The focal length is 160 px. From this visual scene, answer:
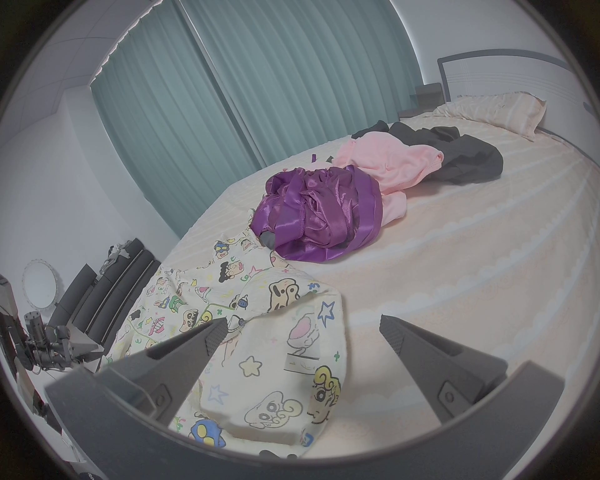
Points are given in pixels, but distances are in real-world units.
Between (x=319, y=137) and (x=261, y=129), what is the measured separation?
1.650ft

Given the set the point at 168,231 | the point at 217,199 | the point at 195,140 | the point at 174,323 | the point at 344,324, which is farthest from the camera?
the point at 168,231

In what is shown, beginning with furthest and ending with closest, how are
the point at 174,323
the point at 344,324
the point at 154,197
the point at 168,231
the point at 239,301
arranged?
1. the point at 168,231
2. the point at 154,197
3. the point at 174,323
4. the point at 239,301
5. the point at 344,324

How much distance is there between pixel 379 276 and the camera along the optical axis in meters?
0.161

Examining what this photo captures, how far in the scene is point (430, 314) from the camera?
106 millimetres

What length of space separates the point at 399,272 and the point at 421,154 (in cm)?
18.7

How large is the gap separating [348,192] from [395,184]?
0.277ft

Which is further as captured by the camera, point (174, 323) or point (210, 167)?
point (210, 167)

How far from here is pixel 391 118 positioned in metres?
1.135

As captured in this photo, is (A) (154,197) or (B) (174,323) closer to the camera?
(B) (174,323)

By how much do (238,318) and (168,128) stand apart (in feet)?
6.454

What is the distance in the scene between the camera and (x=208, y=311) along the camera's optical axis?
18.7 centimetres

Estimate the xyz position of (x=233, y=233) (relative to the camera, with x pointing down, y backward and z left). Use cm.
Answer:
(-1.7, -40.4, 17.3)

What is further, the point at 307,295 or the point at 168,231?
the point at 168,231

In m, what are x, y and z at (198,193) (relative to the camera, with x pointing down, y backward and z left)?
(-0.525, -1.601, 1.142)

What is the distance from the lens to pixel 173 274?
0.370 metres

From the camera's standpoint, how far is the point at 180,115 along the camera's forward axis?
3.474ft

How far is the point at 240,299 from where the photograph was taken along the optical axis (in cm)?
18.7

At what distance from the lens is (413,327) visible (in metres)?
0.063

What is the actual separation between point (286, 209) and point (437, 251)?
8.07 inches

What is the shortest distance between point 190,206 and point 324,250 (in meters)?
2.049

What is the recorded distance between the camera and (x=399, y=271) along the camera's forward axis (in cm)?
15.5

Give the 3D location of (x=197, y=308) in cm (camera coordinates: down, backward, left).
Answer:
(11.2, -22.7, 16.9)
